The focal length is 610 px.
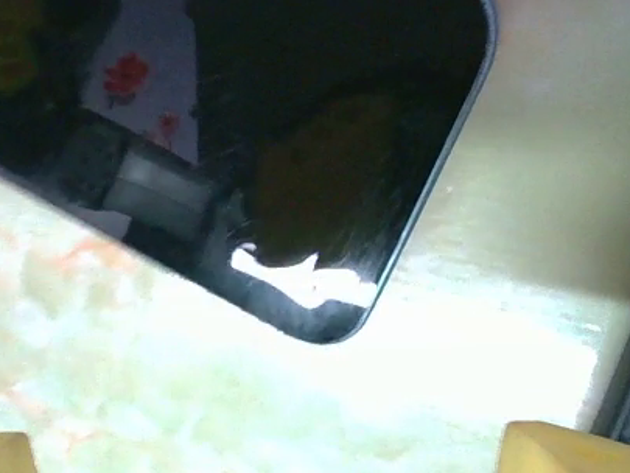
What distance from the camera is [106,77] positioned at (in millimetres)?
118

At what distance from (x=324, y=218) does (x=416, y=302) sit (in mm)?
27

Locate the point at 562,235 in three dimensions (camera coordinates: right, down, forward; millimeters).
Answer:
(44, 0, 113)

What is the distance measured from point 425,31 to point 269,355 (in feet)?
0.261

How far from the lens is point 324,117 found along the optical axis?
0.110 m

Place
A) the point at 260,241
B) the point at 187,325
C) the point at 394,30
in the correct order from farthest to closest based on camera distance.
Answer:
1. the point at 187,325
2. the point at 260,241
3. the point at 394,30

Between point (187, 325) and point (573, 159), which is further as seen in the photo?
point (187, 325)

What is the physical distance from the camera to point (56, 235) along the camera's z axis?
146 mm

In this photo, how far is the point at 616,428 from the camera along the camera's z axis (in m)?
0.117

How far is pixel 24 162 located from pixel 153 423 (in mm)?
78

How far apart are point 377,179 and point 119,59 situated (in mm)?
56

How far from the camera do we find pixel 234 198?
12.1 centimetres

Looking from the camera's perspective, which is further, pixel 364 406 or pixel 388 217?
pixel 364 406

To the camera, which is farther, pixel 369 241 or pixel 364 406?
pixel 364 406

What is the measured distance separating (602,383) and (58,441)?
0.147m

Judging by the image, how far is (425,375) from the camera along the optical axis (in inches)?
5.22

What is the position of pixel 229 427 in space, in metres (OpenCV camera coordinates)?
(-0.022, 0.049, 0.155)

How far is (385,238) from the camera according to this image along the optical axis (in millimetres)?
115

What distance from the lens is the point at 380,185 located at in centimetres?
11.1

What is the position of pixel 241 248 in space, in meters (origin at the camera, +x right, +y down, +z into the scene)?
(-0.015, 0.002, 0.124)

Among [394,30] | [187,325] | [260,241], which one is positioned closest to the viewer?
[394,30]

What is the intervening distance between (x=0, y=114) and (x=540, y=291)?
119 millimetres

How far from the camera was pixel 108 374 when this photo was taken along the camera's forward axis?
0.525ft
